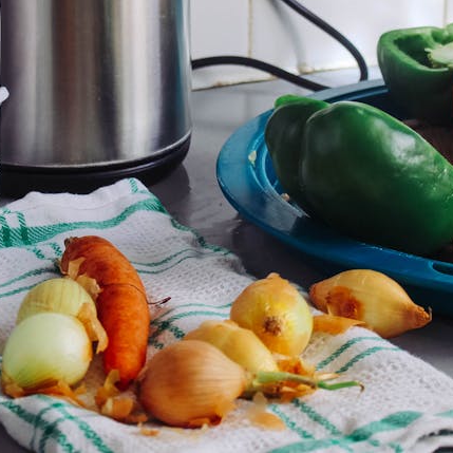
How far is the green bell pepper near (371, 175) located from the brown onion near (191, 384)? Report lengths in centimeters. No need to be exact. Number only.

18

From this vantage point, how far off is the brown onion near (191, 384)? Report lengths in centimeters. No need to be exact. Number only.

94

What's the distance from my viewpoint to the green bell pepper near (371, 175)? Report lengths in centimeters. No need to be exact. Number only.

108

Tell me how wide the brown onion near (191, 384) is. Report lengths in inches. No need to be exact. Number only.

2

